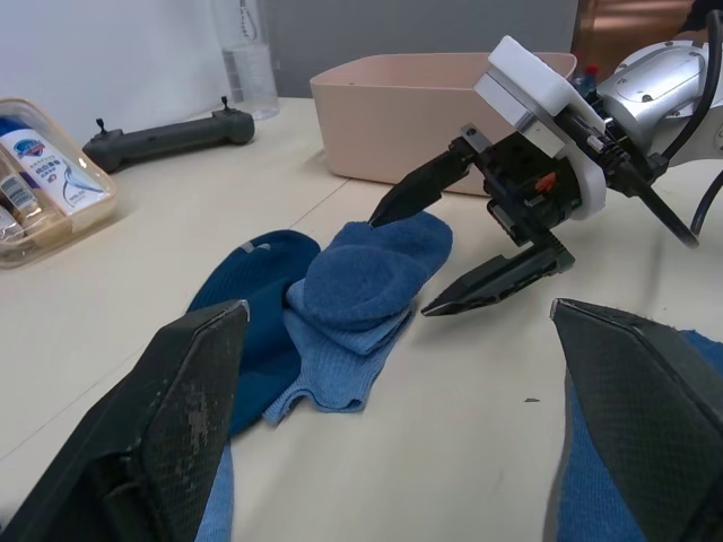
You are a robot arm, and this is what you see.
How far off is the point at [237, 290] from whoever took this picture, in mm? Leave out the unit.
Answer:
301
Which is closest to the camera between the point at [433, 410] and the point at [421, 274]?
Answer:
point at [433, 410]
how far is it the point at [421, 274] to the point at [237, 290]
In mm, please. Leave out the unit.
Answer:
124
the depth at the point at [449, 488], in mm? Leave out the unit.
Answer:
185
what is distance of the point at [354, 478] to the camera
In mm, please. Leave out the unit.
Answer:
193
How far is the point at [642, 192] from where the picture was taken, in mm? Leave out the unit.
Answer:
193
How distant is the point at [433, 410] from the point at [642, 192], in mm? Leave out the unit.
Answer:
137
